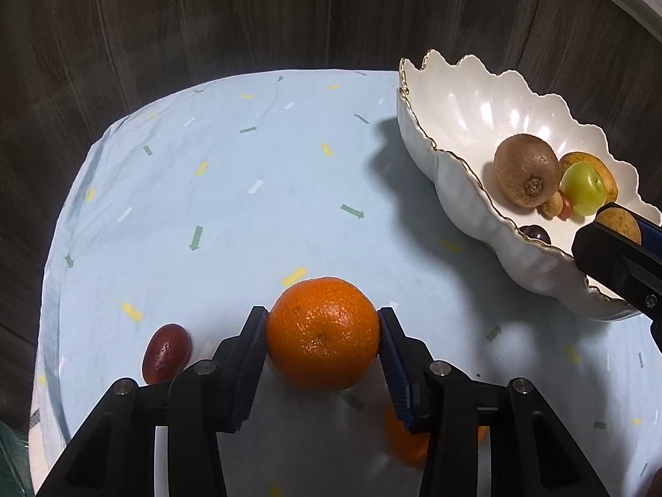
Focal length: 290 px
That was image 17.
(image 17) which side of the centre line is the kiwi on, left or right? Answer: right
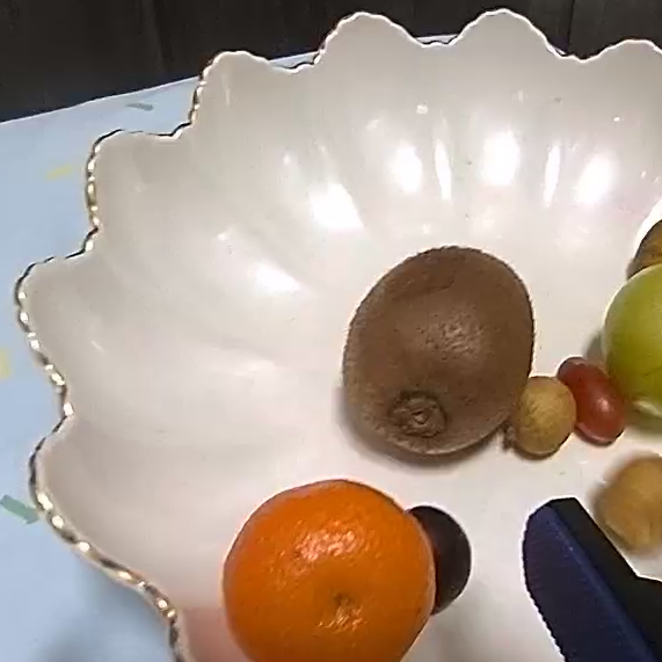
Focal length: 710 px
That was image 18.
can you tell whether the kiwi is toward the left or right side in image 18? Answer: right
